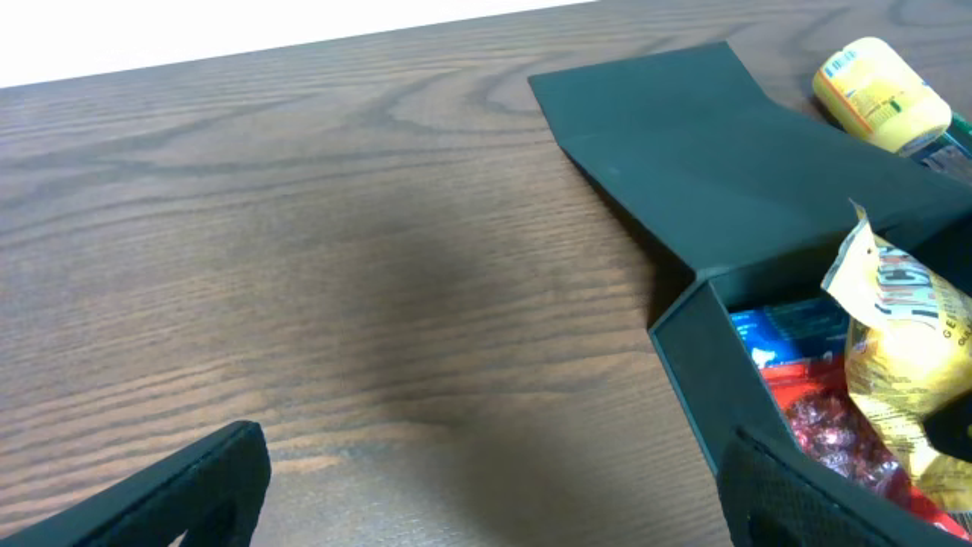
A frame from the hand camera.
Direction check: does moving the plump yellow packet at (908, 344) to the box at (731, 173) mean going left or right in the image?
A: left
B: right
A
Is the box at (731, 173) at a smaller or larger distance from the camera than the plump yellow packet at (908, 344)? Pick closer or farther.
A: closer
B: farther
B
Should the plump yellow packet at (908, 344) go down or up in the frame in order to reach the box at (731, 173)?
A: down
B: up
B
